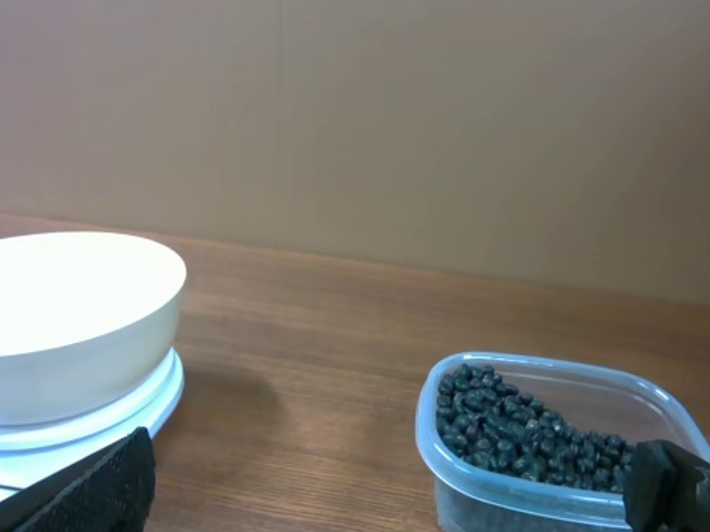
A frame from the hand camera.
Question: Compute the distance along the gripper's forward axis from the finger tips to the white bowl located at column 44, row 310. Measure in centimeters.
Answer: About 25.1 cm.

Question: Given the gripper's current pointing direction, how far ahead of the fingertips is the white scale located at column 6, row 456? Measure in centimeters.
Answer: About 14.1 cm.

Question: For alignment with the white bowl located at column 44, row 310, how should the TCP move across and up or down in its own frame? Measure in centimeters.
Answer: 26.4 cm left; 10.3 cm down.

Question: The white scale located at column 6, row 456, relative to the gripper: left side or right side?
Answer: Left.

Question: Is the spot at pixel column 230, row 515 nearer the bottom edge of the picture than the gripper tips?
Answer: Yes.

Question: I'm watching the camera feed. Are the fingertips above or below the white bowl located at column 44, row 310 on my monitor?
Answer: Below.

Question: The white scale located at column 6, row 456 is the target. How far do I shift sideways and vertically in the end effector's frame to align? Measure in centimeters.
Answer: 22.3 cm left; 13.8 cm down.

